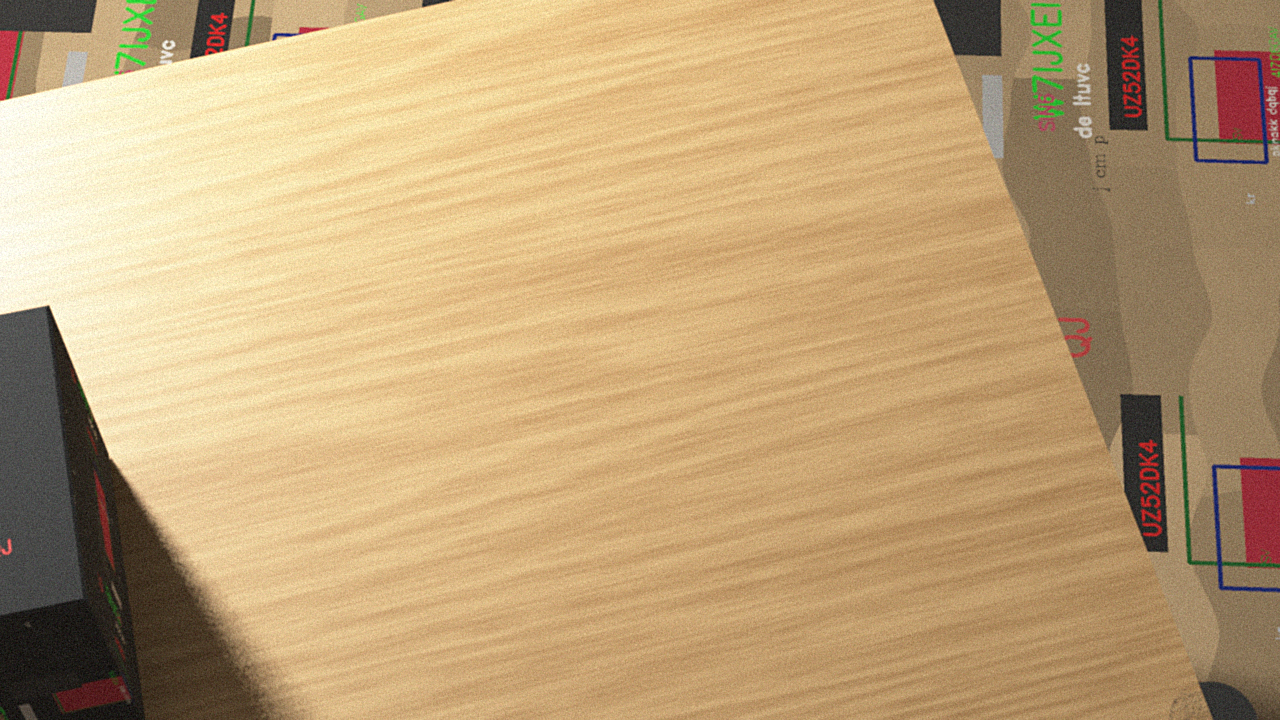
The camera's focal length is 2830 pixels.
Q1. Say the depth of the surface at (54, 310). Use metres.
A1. 0.733m

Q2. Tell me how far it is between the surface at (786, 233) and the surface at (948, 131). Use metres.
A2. 0.054m

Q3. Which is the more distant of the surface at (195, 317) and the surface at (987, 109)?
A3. The surface at (987, 109)

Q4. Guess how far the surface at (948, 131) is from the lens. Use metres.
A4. 0.754m

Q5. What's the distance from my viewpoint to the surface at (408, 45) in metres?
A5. 0.773m

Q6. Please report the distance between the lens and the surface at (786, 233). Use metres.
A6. 0.740m

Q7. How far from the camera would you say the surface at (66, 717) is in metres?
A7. 0.657m

